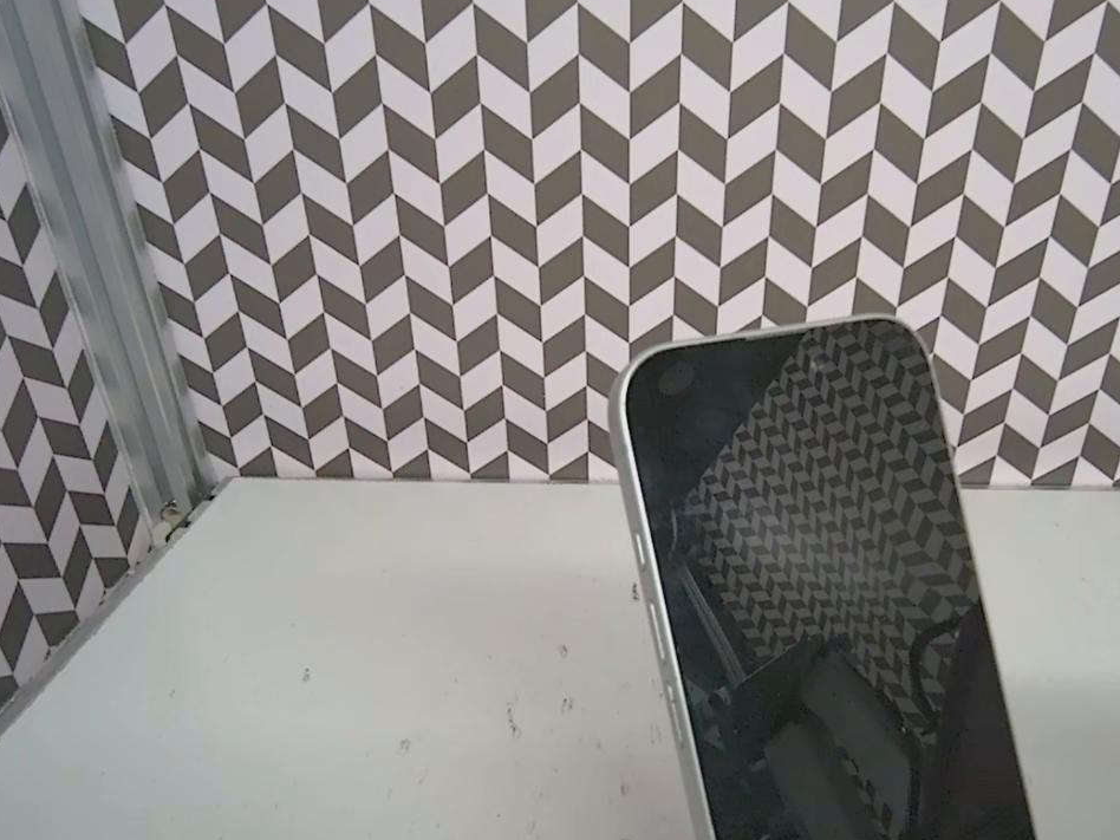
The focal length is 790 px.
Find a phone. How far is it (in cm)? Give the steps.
Position in the image: (812, 594)
Edges: (683, 773), (1005, 707)
Size in the image = sqrt((1005 - 683)^2 + (773 - 707)^2) = 329 px
Real size ≈ 6.8 cm
Distance from the camera = focal length * real size / size in the image = 790 * 6.8 / 329 = 16.3 cm
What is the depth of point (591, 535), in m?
0.424
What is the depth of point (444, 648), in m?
0.351
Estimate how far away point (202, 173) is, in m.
0.423
